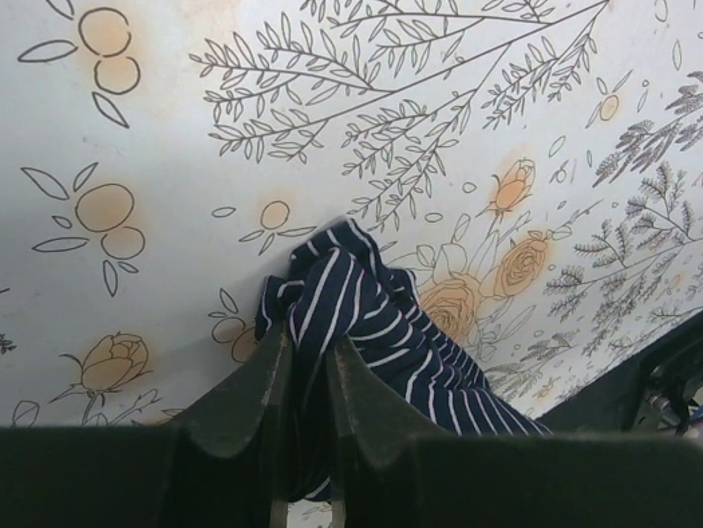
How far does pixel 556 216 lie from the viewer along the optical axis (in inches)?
8.22

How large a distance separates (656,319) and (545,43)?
21.1 centimetres

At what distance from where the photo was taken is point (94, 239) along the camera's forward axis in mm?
116

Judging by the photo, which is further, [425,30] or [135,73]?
[425,30]

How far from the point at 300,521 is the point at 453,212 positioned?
14.2 cm

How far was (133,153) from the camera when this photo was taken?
112 mm

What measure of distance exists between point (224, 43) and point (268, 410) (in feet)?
0.26

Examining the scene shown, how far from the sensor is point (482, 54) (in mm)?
152

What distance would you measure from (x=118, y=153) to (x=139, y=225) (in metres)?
0.02

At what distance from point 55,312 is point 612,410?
33.8cm

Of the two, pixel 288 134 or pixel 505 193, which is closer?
pixel 288 134

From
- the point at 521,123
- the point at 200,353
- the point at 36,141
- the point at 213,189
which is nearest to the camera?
the point at 36,141

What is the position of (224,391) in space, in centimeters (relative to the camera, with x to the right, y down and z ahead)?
(-2.3, 2.3, 9.3)

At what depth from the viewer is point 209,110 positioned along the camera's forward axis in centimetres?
11.7

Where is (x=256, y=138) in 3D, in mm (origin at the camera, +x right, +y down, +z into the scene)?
(-23, -30, 127)

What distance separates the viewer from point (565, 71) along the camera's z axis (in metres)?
0.17

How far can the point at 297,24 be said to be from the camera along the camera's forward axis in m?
0.12

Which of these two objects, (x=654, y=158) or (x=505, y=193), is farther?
(x=654, y=158)

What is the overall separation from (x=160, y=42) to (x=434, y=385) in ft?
0.39

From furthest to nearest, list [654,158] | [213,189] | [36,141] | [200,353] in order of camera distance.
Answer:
[654,158] → [200,353] → [213,189] → [36,141]

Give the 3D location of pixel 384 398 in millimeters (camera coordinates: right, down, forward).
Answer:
(6, 23, 92)

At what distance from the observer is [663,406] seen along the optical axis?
14.64 inches

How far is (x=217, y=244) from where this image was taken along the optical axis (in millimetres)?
135
